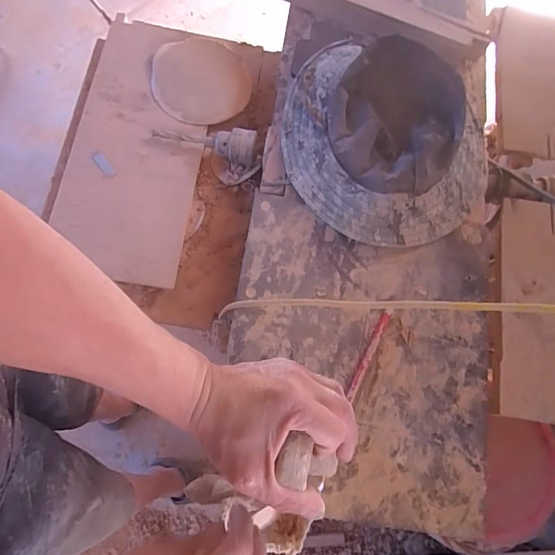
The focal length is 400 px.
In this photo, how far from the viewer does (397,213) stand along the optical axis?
1.803 ft

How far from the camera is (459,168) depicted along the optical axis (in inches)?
23.28

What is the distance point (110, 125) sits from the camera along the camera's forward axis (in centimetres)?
67.2

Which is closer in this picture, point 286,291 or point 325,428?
point 325,428

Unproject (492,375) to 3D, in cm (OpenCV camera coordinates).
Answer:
(28.4, 12.9, 52.8)

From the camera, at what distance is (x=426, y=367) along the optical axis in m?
0.53

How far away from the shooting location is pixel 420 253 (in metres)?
0.57

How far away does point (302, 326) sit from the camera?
534 mm

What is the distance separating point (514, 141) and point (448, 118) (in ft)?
0.54

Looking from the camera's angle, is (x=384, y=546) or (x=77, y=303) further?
(x=384, y=546)

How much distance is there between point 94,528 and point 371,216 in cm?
64.5

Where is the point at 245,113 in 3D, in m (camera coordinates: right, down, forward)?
(-0.058, -0.292, 0.710)

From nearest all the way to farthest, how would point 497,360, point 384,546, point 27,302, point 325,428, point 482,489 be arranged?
1. point 27,302
2. point 325,428
3. point 482,489
4. point 497,360
5. point 384,546

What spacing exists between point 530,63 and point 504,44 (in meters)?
0.06

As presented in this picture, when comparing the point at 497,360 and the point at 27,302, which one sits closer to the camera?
the point at 27,302

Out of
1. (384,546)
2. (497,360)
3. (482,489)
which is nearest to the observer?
(482,489)

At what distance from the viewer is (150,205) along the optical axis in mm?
628

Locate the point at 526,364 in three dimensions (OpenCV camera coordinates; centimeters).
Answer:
(33.7, 11.8, 54.1)

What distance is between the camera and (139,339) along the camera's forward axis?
0.905ft

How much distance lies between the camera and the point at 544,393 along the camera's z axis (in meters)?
0.53

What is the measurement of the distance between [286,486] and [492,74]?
0.71m

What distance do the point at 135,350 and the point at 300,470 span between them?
143mm

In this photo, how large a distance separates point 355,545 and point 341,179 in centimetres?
105.1
